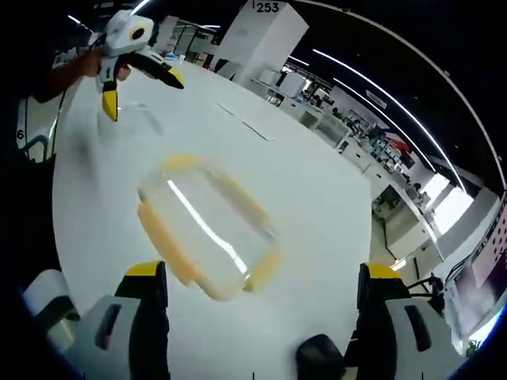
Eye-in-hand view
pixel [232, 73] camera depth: 166 cm.
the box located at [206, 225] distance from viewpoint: 22 cm.
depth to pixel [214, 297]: 16 cm.
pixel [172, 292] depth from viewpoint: 14 cm.
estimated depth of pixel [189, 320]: 13 cm.
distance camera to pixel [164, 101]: 45 cm.
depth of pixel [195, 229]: 21 cm.
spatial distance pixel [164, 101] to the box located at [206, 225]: 48 cm.
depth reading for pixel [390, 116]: 403 cm.
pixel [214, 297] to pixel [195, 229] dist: 9 cm.
